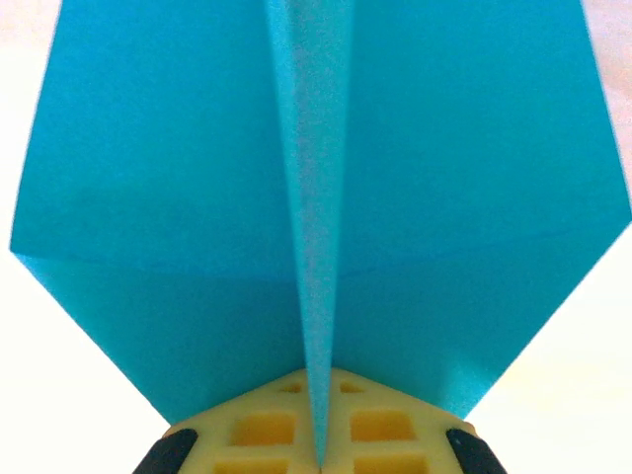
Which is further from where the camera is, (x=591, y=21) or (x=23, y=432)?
(x=23, y=432)

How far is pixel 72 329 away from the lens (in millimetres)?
103

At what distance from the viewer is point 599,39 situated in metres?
0.08

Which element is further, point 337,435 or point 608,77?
point 608,77

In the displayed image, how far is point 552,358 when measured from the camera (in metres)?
0.11

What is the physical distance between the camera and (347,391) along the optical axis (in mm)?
78

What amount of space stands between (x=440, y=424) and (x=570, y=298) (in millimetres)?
64

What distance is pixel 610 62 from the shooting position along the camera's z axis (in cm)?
8.4

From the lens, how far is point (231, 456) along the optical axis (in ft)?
0.19

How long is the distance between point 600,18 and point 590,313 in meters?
0.07

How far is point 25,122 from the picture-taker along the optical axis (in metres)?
0.08

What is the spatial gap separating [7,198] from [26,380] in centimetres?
5.3

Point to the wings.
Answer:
[474, 197]

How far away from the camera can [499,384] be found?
11.5 centimetres

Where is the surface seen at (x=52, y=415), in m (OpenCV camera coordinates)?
(-0.077, 0.051, 0.113)

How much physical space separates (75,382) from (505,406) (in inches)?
5.00

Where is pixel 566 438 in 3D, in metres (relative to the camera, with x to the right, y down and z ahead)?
(0.080, 0.064, 0.124)
